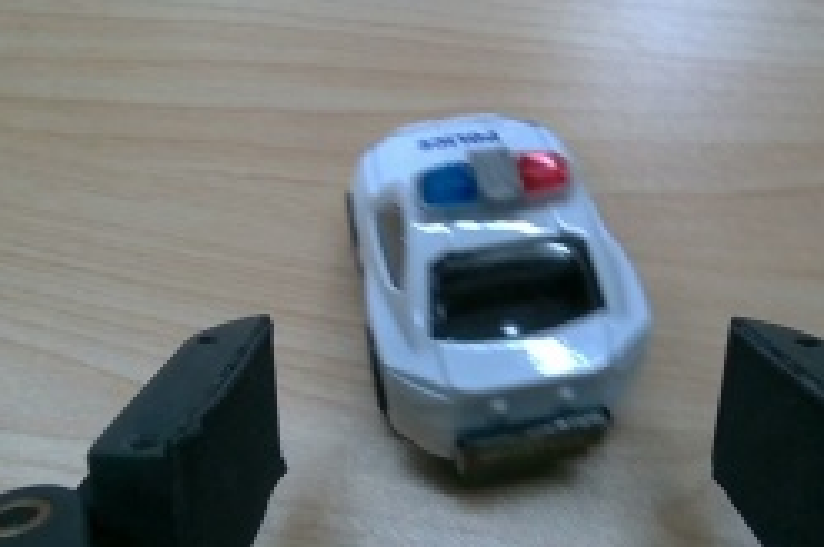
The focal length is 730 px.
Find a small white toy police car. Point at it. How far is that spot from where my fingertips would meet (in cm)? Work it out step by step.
Where the fingertips would meet: at (493, 368), depth ~ 11.2 cm
Small white toy police car: at (502, 291), depth ~ 10.0 cm
Ahead = object depth - fingertip depth = 10.0 - 11.2 = -1.2 cm
Right of the fingertips ~ 0.0 cm
Down from the fingertips ~ -1.1 cm
Straight-line distance = sqrt(ahead**2 + right**2 + down**2) = sqrt((-1.2)**2 + 0.0**2 + (-1.1)**2) = 1.6 cm
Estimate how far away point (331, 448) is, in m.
0.12
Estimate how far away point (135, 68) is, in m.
0.17
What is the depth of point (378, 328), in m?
0.10
